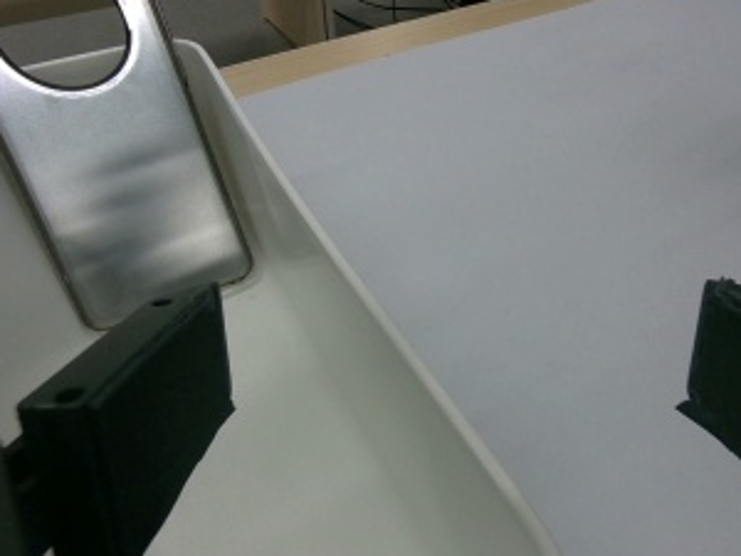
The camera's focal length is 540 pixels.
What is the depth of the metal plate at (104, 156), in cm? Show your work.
Real size ≈ 7.7 cm
Edges: (7, 155), (183, 84)
Size in the image = sqrt((183 - 7)^2 + (155 - 84)^2) = 190 px
Depth = focal length * real size / size in the image = 540 * 7.7 / 190 = 21.9 cm
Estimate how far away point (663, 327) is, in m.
0.255
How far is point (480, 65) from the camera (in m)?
0.437
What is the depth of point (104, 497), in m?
0.062
